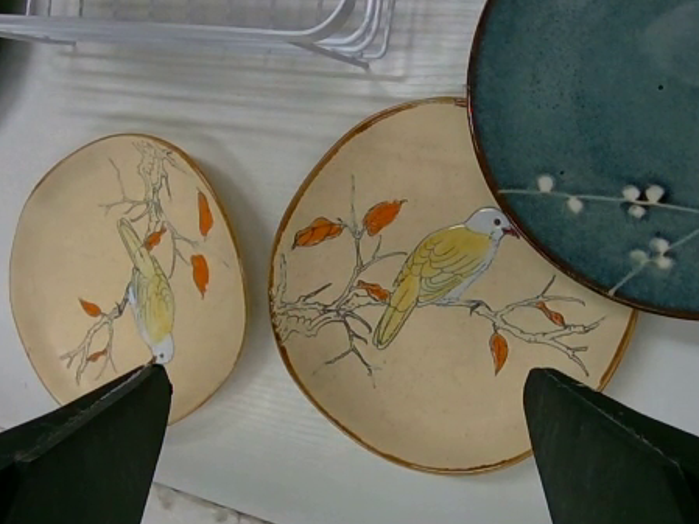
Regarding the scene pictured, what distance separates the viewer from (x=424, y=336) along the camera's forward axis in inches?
13.68

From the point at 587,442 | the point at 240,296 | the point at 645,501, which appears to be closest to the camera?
the point at 645,501

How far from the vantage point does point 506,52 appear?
11.52 inches

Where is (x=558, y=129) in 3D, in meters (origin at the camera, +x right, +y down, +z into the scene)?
(0.099, -0.063, 0.294)

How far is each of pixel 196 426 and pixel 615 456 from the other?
362mm

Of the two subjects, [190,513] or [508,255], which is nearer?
[508,255]

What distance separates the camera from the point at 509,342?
13.01 inches

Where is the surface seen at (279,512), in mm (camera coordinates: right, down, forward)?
(-46, 165, 394)

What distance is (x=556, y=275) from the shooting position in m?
0.32

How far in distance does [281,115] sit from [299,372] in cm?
16.0

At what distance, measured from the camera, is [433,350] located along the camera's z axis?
34.6 centimetres

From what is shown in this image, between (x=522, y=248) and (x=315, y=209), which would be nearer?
(x=522, y=248)

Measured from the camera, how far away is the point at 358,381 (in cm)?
35.9

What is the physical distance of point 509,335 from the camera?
0.33 meters

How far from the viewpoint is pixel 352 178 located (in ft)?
1.17

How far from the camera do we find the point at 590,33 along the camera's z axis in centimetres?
29.3

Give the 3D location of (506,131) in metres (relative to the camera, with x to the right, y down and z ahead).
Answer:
(0.074, -0.061, 0.292)

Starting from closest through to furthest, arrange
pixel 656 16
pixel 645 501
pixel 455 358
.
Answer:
pixel 645 501 → pixel 656 16 → pixel 455 358

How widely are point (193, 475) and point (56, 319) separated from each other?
0.501 feet

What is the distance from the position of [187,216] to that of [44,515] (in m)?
0.33

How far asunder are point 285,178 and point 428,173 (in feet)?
0.31

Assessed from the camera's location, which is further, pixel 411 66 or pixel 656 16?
pixel 411 66

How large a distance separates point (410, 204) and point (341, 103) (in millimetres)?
78
